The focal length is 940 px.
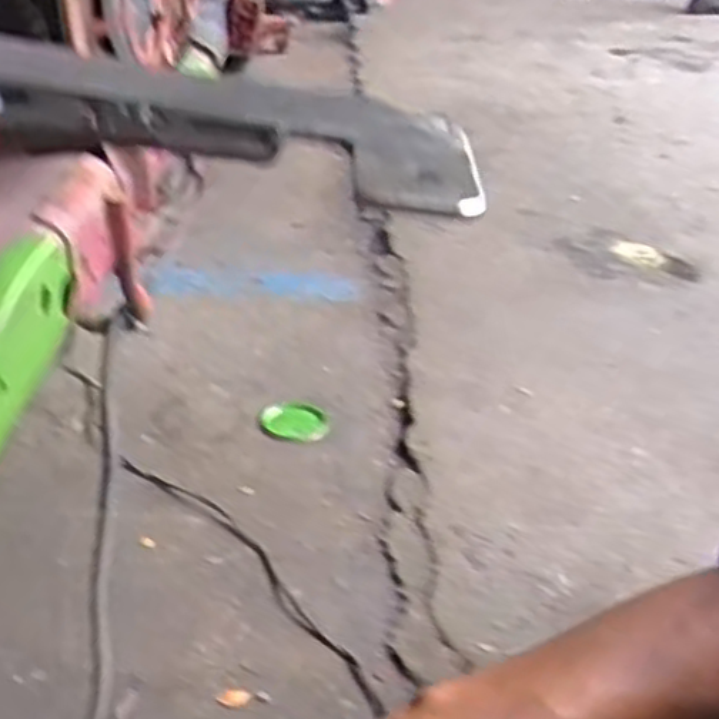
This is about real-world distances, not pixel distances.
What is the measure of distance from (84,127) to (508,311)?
1497 millimetres

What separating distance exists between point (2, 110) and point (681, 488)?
1.18 metres

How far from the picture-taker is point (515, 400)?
1.48 m

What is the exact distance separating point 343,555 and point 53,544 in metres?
0.39

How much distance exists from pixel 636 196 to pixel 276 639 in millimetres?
1812

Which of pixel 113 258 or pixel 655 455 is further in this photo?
pixel 655 455

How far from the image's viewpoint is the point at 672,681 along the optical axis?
367 millimetres

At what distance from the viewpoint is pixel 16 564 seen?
1.13m

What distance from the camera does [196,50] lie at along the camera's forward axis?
2.775ft

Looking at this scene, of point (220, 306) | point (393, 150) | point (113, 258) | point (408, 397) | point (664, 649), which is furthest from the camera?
point (220, 306)

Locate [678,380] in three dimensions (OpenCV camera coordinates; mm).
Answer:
(511, 37, 1552)

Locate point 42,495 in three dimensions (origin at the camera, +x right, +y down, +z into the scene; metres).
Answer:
(-0.442, 0.190, 1.271)

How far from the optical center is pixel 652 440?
54.80 inches

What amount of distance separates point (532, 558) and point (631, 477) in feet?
0.84

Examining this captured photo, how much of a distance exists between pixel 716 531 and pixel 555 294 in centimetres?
73.4

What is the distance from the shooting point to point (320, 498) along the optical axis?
4.149 ft

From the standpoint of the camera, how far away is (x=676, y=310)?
1806 mm

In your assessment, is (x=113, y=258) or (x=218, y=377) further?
(x=218, y=377)

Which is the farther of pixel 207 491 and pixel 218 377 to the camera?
pixel 218 377

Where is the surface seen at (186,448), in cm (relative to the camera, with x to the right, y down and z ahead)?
(-25.4, 13.1, 134.9)

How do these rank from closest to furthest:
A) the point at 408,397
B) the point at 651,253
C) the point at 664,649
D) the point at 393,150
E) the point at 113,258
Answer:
the point at 393,150 < the point at 664,649 < the point at 113,258 < the point at 408,397 < the point at 651,253

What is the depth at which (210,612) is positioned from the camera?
1.04m

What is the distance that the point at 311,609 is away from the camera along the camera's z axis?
1.05 meters
